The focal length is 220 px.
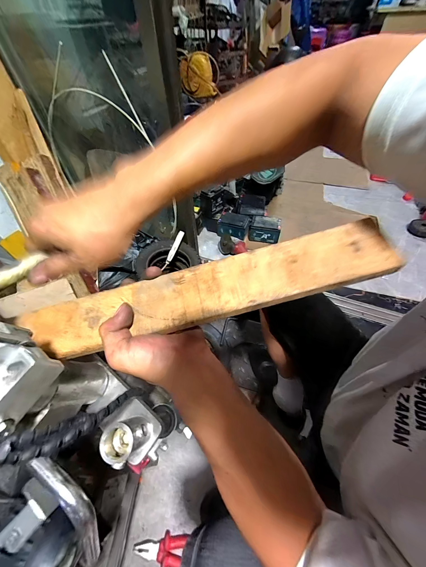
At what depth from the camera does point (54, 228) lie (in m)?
0.219

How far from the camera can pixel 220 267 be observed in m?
0.261

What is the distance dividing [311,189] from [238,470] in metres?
1.681

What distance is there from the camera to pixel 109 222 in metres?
0.223

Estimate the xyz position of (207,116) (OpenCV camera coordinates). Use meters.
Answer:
(-0.005, -0.166, 0.222)

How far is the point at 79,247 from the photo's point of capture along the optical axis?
0.223 meters

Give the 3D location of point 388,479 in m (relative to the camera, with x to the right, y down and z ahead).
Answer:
(0.163, 0.182, 0.208)

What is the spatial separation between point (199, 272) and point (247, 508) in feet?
0.817

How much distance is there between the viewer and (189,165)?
220 mm

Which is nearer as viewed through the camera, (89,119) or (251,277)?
(251,277)

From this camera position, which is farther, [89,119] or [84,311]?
[89,119]

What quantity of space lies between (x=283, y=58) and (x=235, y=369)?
1.502 metres

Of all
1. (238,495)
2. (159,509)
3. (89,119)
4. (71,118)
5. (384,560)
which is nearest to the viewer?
(384,560)

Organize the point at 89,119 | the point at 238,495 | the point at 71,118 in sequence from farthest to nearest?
the point at 89,119, the point at 71,118, the point at 238,495

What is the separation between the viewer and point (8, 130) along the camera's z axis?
2.560ft

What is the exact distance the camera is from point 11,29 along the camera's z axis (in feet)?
2.536

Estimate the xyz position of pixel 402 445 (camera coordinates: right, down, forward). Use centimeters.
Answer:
(17.5, 15.1, 20.8)

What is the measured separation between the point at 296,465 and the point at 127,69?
1.583 m

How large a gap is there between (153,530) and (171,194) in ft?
2.850

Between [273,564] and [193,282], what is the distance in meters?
0.293

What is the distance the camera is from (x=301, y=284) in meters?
0.233

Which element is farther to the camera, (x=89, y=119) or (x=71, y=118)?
(x=89, y=119)

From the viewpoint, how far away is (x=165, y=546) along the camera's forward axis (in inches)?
22.74
